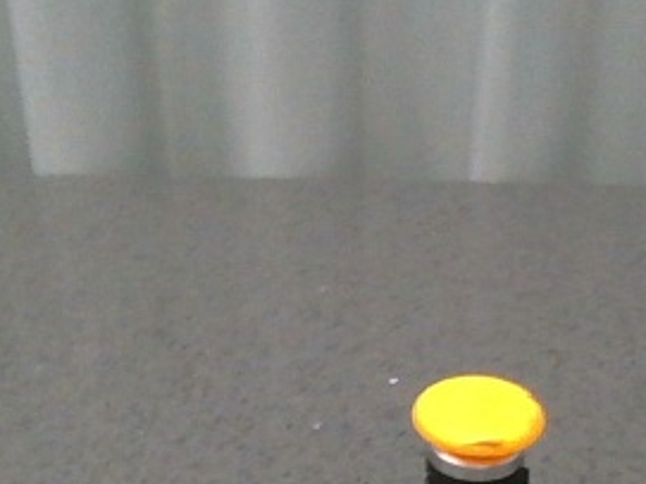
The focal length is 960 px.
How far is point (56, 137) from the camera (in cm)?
65.8
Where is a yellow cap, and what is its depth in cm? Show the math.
Pixel: (468, 416)
Opposite edges: (413, 418), (544, 418)
Size in pixels = 544 − 413 = 131 px
Real size ≈ 3.7 cm
Distance from the camera = focal length × real size ÷ size in pixels = 960 × 3.7 ÷ 131 = 27.1 cm
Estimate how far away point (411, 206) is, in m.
0.65
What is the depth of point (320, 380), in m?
0.43
